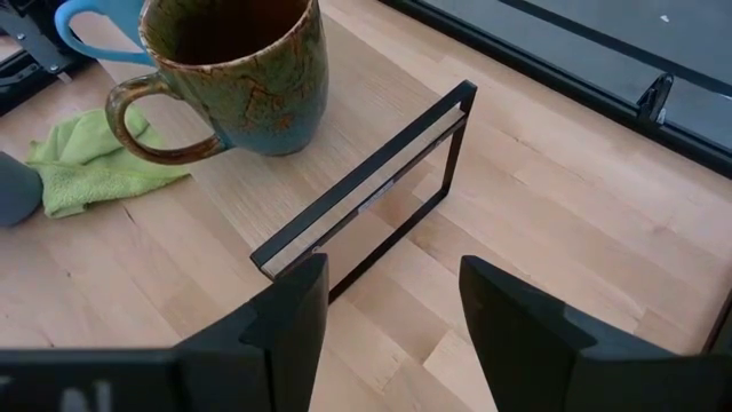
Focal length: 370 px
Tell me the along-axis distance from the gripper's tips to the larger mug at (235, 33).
About 18.3 cm.
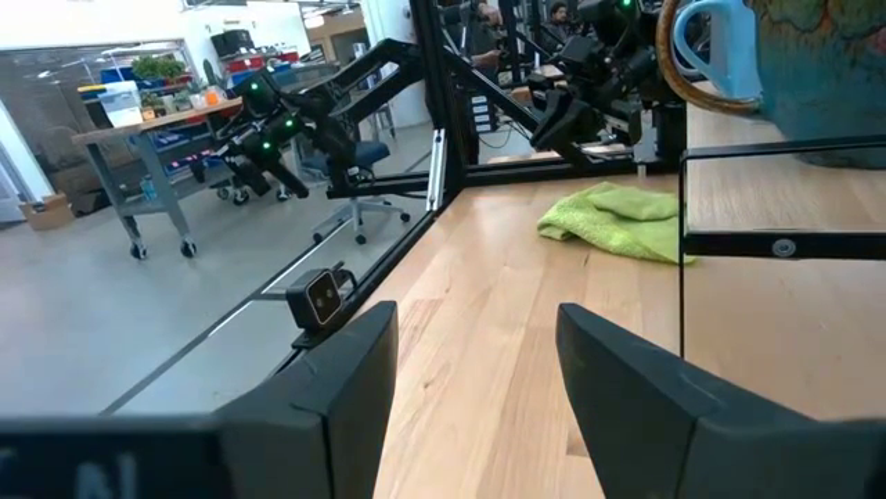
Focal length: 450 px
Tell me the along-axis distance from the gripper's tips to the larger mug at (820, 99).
About 11.6 cm.
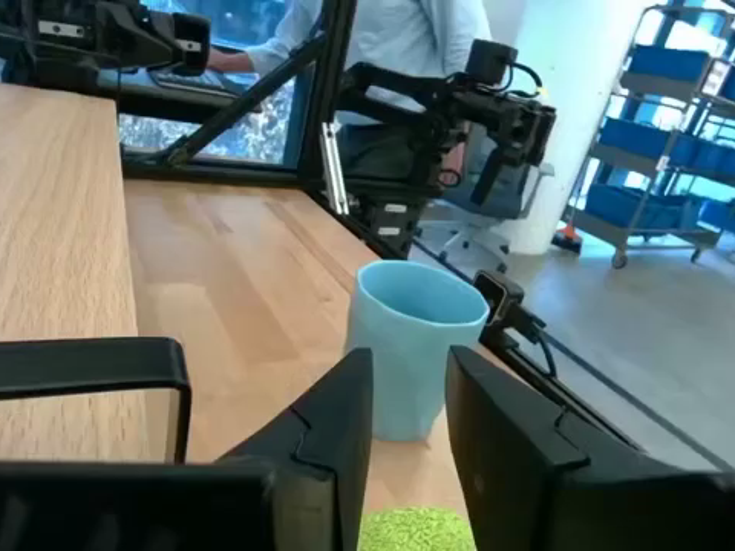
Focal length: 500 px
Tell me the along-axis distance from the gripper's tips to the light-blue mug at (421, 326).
About 16.6 cm.
